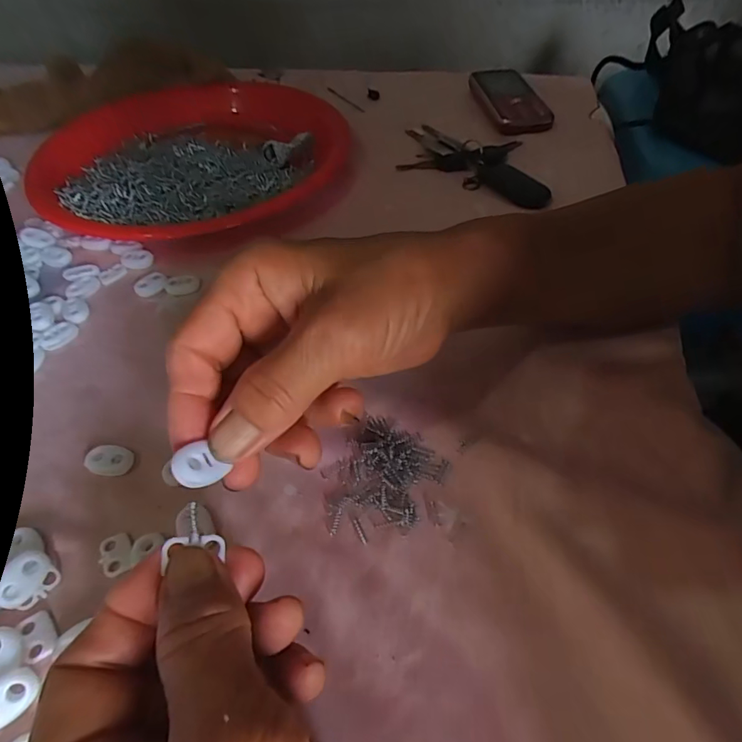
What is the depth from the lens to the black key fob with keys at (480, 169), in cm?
41.6
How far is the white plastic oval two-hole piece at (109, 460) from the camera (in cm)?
23.9
